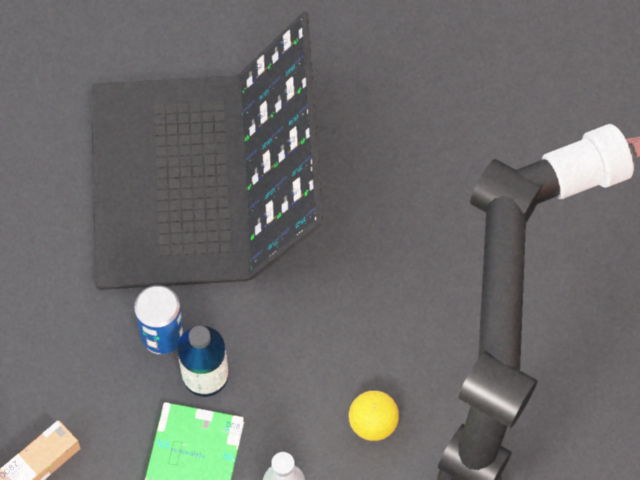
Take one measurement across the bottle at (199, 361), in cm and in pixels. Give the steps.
Real size ~ 6.7 cm
Opposite edges: (180, 364), (226, 358)
Apparent size = sqrt((226 - 180)**2 + (364 - 358)**2) = 46 px
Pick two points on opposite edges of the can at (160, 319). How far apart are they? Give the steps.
Real size ~ 6.5 cm
Opposite edges: (138, 324), (181, 315)
Apparent size = sqrt((181 - 138)**2 + (324 - 315)**2) = 44 px
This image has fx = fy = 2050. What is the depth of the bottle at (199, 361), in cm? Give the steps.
Distance from the camera = focal length * real size / apparent size = 2050 * 6.7 / 46 = 298.6 cm
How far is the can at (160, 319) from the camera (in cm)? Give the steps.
Distance from the camera = focal length * real size / apparent size = 2050 * 6.5 / 44 = 302.8 cm
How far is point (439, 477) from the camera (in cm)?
299.8
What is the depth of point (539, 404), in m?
3.079
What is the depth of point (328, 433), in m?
3.061
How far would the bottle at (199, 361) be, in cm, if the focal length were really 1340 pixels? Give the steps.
Distance from the camera = focal length * real size / apparent size = 1340 * 6.7 / 46 = 195.2 cm
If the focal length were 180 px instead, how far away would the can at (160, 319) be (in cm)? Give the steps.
Distance from the camera = focal length * real size / apparent size = 180 * 6.5 / 44 = 26.6 cm
